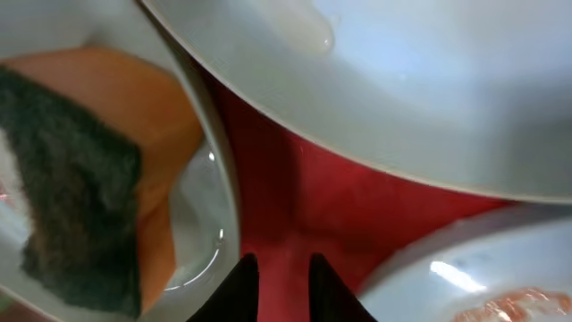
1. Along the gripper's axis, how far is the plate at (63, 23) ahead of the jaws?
1.0 inches
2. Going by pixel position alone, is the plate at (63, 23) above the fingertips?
yes
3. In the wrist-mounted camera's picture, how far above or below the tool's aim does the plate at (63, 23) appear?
up by 2.9 inches
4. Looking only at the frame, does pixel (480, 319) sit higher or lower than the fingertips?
lower
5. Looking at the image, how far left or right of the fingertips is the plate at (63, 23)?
left by 2.7 inches
